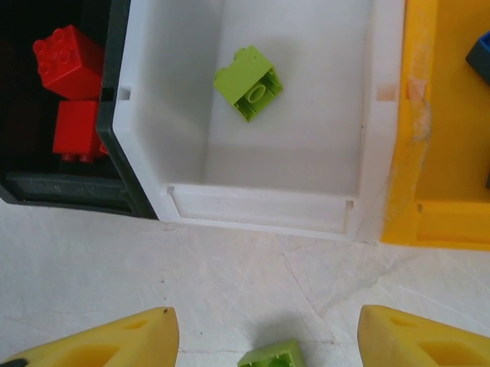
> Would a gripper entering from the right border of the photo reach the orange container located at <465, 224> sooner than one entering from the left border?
yes
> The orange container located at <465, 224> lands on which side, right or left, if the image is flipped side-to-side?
left
